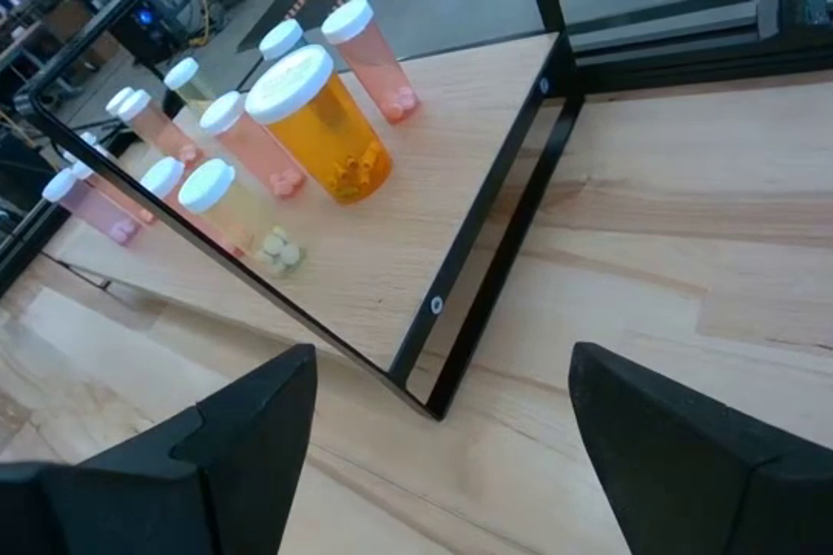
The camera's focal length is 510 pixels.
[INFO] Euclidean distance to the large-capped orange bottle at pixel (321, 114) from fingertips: 13.2 cm
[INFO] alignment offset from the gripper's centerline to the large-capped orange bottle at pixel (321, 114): left 3.8 cm and up 4.5 cm
